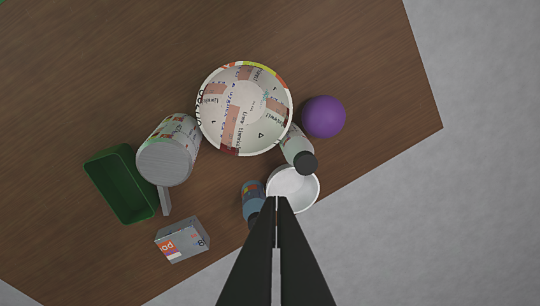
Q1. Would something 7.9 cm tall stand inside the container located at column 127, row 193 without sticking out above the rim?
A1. Nope

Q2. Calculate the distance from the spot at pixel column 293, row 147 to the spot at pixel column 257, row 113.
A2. 10.3 cm

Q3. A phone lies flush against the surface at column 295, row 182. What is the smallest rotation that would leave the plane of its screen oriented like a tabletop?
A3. 0 deg

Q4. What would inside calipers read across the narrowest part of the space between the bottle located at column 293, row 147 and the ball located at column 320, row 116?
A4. 0.6 cm

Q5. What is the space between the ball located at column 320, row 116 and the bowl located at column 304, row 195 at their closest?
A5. 5.3 cm

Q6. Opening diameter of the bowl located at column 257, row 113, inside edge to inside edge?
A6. 12.3 cm

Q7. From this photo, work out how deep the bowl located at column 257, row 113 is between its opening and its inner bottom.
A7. 5.7 cm

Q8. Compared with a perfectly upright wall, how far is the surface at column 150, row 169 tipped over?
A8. 90 deg

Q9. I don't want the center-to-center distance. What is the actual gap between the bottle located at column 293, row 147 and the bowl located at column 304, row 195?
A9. 2.1 cm

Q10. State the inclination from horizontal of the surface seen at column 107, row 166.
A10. 1 deg

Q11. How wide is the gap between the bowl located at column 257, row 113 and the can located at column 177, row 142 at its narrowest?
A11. 1.2 cm

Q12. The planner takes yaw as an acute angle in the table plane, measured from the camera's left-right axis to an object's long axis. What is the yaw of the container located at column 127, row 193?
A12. 73 deg

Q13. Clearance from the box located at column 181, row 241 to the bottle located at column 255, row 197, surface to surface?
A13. 9.6 cm

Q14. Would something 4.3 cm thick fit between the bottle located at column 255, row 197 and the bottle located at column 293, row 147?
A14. Yep

